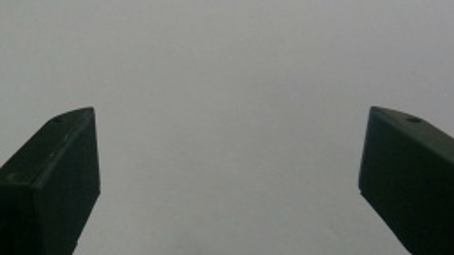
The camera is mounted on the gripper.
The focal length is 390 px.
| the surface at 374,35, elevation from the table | 0.0 centimeters |
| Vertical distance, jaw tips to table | 9.0 centimeters |
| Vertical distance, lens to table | 18.4 centimeters |
